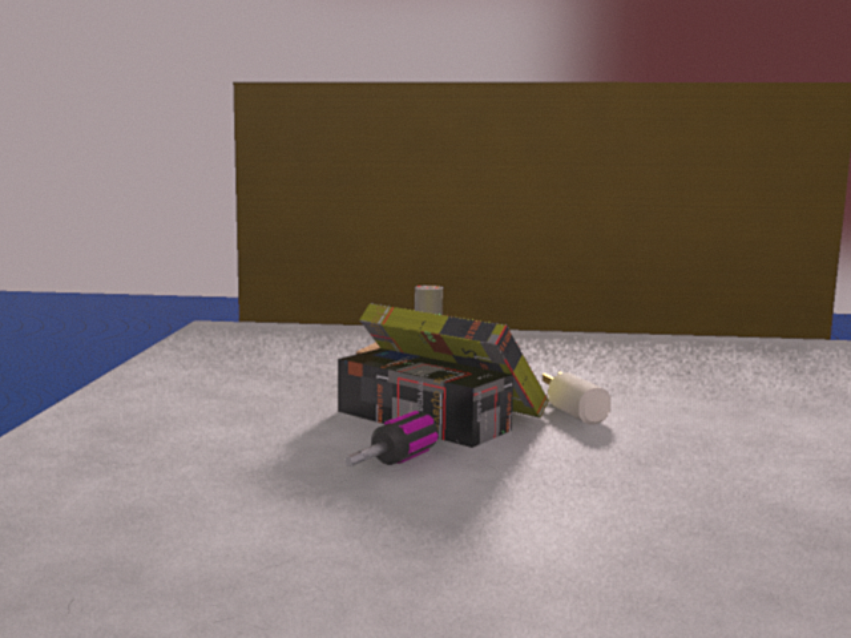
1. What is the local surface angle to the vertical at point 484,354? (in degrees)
43
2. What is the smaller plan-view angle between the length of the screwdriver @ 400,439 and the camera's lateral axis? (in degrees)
55
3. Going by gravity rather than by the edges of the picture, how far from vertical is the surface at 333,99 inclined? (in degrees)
0
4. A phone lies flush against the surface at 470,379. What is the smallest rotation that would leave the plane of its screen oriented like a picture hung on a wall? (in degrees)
90
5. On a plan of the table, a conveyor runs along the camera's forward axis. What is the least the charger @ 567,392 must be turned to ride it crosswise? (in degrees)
69
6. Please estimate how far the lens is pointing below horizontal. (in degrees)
11
